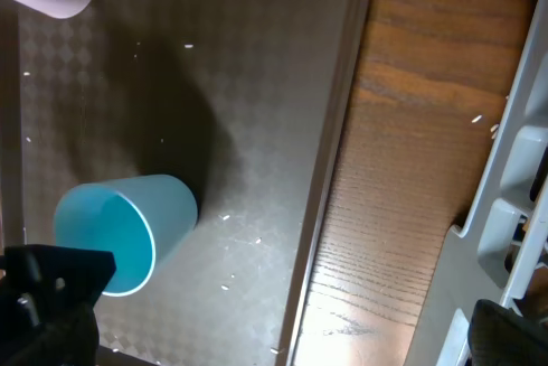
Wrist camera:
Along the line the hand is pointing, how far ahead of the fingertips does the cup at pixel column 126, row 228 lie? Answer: around 0.174 m
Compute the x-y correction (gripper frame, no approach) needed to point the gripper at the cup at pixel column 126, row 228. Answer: left: 0.124 m and down: 0.066 m
